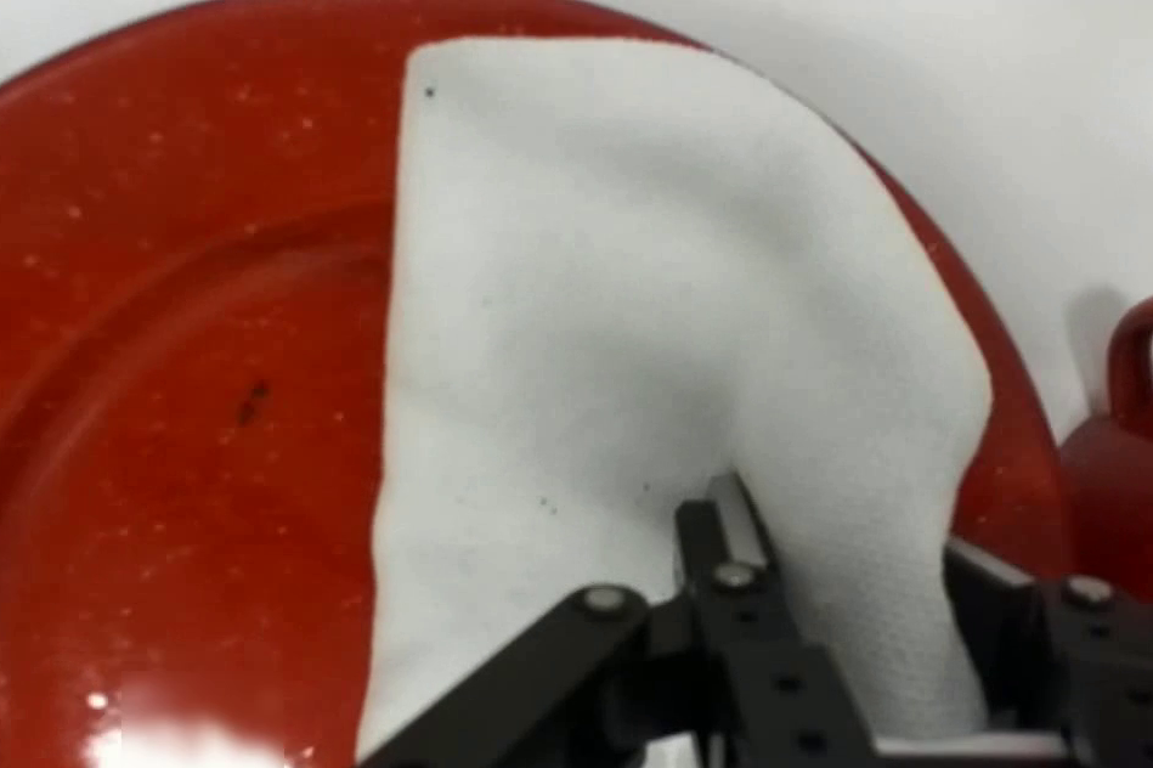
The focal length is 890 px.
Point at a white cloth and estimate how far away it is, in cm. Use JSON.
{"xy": [673, 314], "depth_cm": 15.8}
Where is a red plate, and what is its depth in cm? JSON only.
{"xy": [123, 238], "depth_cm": 15.5}
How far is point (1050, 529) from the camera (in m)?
0.19
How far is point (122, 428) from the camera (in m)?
0.17
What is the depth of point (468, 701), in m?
0.10
